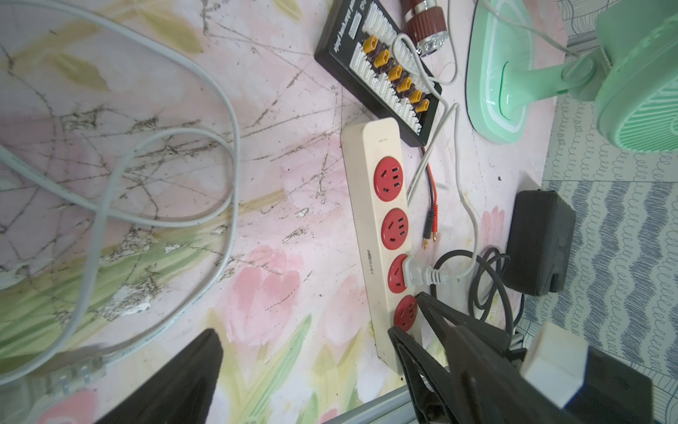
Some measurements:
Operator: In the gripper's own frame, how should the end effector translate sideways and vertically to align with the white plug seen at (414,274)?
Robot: right 8.1 centimeters; down 7.8 centimeters
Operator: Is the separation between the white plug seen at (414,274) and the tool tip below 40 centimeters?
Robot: yes
